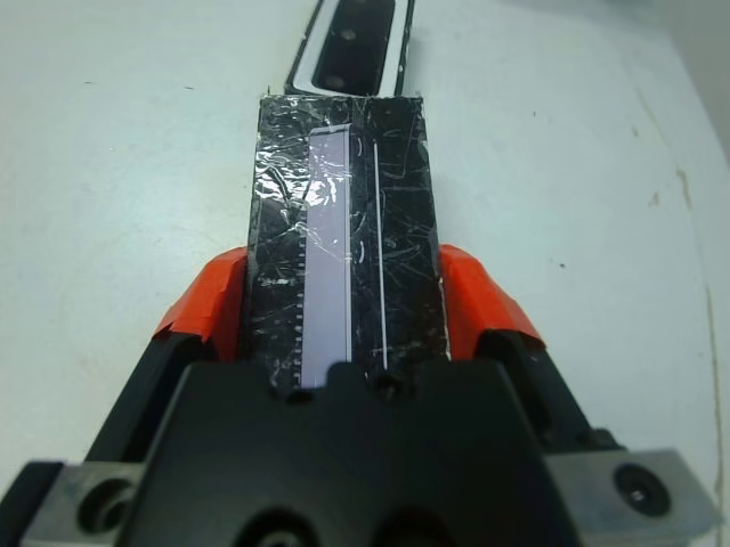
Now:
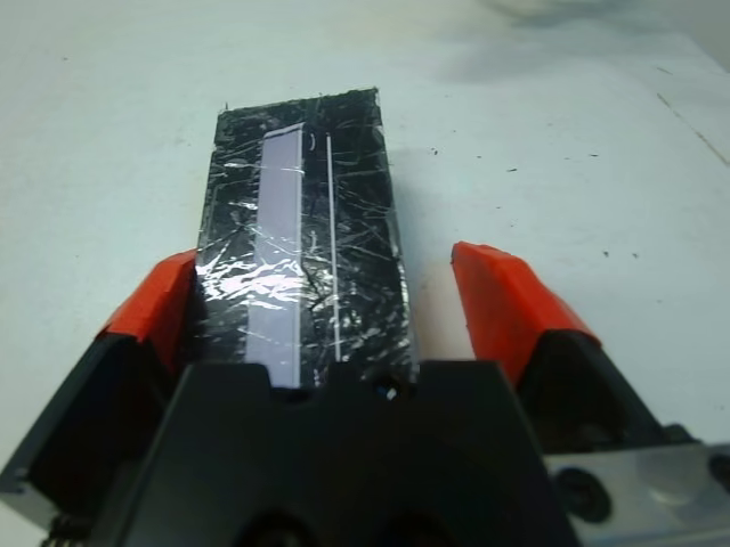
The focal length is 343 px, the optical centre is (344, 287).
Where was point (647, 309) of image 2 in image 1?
[533, 129]
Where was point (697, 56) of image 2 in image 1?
[672, 54]
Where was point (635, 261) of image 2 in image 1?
[542, 111]
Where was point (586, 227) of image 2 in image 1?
[525, 89]
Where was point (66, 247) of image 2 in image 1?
[219, 0]
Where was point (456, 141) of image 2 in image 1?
[476, 29]
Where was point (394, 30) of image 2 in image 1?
out of view
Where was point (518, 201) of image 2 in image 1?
[494, 65]
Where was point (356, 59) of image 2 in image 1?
out of view
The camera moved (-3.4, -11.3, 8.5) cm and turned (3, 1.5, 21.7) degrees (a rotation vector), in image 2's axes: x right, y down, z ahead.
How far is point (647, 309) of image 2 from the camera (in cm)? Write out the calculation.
Match in image 1: (533, 129)
Lens distortion: small
Without the rotation = (533, 129) rotated by (-3, -1.5, -21.7) degrees = (451, 97)
Parallax in y = 97 − 309 = -212 px
Pixels from centre = 97 − 287 = -190 px
Depth = (focal length × move down − pixels from centre × move ahead) / parallax = (343 × (-11.3) − (-190) × 8.5) / (-212) = (-3875.9 − (-1615)) / (-212) = -2260.9 / (-212) = 10.7 cm
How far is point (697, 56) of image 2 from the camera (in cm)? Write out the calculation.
Match in image 1: (672, 54)
Lens distortion: too large to triangulate
Depth ≈ 17.7 cm
